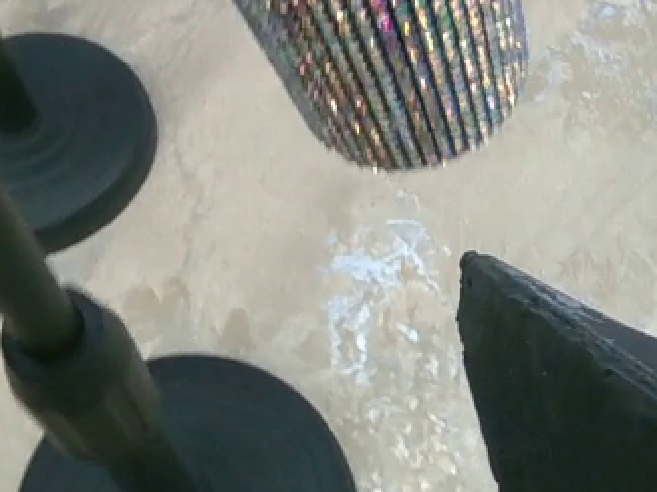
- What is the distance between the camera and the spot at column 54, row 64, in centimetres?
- 35.4 centimetres
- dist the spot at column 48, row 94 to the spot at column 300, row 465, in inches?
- 7.2 inches
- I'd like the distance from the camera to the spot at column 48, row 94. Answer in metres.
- 0.346 metres
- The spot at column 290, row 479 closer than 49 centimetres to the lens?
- Yes
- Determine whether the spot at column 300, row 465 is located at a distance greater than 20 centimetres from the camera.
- Yes
